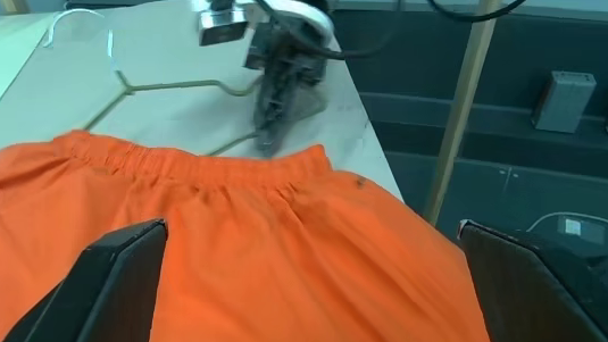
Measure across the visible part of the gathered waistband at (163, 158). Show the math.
Actual size ≈ 20.8 cm
Endpoints: (58, 152), (331, 169)
Size in the image = √((331 - 58)² + (169 - 152)²) = 274 px
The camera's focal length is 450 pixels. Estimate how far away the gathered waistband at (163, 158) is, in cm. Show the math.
Distance = focal length × actual size / size in the image = 450 × 20.8 / 274 = 34.2 cm
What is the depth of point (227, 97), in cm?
47.0
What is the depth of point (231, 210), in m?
0.32
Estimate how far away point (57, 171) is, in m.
0.33
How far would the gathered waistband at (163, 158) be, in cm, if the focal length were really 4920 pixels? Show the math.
Distance = focal length × actual size / size in the image = 4920 × 20.8 / 274 = 373.5 cm
